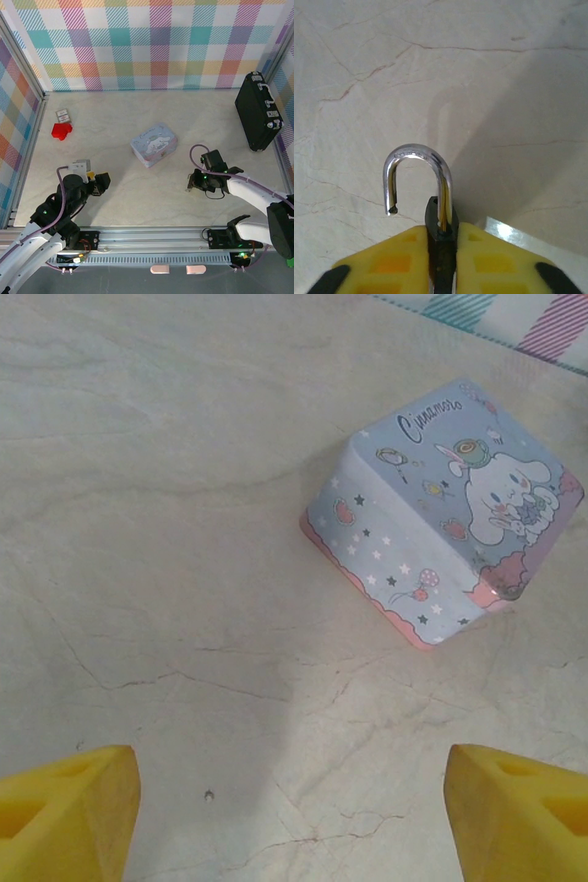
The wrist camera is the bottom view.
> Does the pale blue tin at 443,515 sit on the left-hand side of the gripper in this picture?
No
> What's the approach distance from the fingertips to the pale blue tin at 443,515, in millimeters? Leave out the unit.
190
